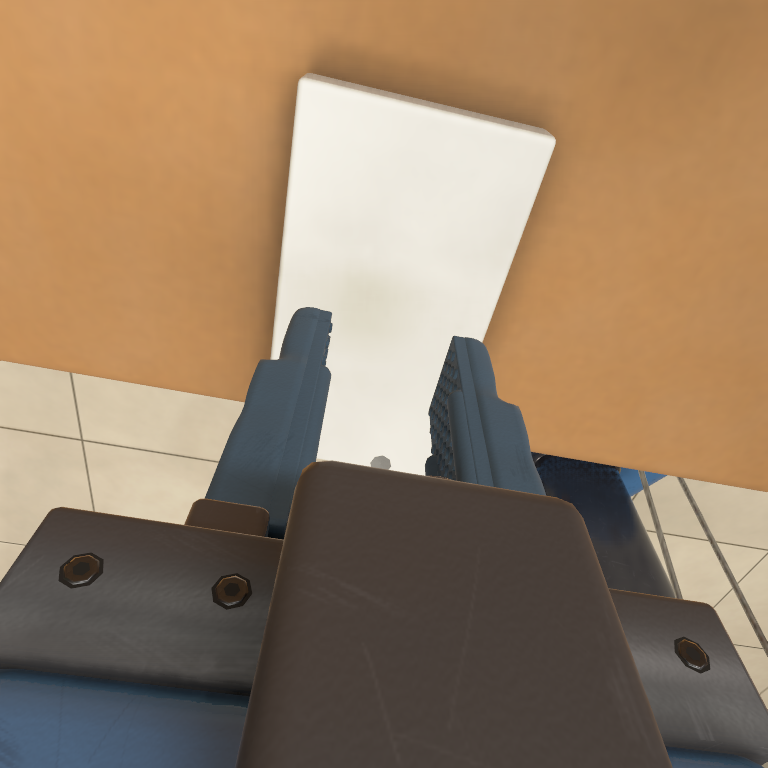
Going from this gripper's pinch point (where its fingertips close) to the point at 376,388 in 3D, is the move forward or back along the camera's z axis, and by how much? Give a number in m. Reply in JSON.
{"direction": "forward", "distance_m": 0.060}

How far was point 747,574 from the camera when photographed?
167.3 cm

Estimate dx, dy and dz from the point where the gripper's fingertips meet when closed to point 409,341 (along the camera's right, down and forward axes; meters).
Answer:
(0.010, -0.010, 0.047)

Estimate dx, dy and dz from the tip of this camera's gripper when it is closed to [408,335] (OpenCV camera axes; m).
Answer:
(0.009, -0.012, 0.045)

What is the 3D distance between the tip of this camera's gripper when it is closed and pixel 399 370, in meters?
0.055

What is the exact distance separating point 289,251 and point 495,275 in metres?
0.073

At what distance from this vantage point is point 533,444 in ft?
0.832

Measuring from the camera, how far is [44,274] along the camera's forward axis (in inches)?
8.20

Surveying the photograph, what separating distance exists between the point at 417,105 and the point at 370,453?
14.0cm

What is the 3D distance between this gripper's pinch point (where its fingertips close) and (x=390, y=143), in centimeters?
6.8

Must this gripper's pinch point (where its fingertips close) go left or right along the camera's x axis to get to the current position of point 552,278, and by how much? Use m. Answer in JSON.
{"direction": "right", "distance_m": 0.065}

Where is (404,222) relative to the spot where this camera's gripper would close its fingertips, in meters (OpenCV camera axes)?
(0.007, -0.048, 0.020)

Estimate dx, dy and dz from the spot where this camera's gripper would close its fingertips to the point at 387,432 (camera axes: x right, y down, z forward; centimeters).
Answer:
(0.2, 2.7, 7.3)

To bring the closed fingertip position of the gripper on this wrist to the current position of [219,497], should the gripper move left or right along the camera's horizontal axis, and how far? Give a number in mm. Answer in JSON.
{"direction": "left", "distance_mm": 27}

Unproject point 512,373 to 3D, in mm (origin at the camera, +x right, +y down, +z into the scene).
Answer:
(56, -5, 230)

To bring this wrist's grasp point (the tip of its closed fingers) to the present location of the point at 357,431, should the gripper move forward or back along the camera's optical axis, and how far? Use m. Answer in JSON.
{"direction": "forward", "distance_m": 0.074}

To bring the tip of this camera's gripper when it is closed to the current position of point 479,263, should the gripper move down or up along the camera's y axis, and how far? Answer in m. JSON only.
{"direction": "up", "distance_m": 0.036}

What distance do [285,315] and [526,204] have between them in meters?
0.093

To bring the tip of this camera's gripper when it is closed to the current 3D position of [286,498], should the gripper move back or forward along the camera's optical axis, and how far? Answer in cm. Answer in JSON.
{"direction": "back", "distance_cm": 6.7}

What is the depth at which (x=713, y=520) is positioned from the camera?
153.2 centimetres
